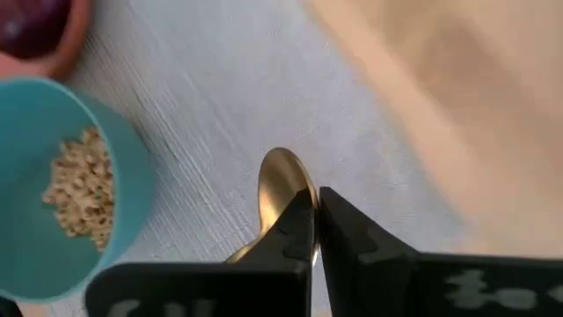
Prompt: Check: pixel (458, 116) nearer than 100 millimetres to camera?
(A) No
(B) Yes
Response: A

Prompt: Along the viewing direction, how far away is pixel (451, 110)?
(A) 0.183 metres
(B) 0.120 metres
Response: A

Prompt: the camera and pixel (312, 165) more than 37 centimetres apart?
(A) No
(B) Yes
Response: A

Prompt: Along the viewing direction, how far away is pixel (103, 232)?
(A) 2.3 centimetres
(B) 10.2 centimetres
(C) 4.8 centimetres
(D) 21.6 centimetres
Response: D

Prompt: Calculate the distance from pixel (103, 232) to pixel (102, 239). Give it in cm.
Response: 0.6 centimetres

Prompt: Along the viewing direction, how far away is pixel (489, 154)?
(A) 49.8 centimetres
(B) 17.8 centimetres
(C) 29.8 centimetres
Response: B

